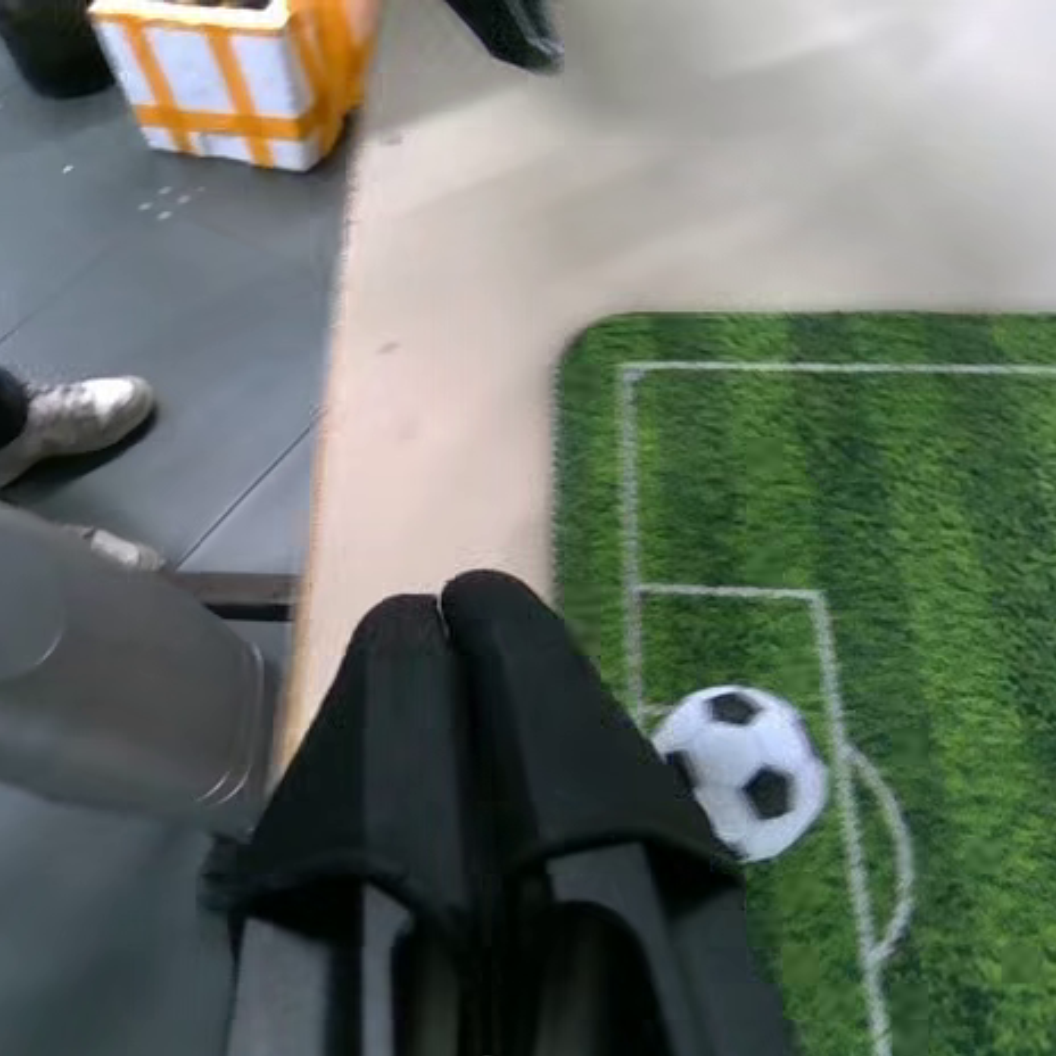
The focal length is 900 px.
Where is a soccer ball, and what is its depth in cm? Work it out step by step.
Location: (733, 740)
Opposite edges: (701, 693), (801, 837)
Size in pixels = √((801 - 701)² + (837 - 693)²) = 175 px
Real size ≈ 2.2 cm
Depth = focal length × real size / size in pixels = 900 × 2.2 / 175 = 11.3 cm
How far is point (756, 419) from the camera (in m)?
0.163
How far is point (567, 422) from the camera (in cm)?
16.6
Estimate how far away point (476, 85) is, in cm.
23.1
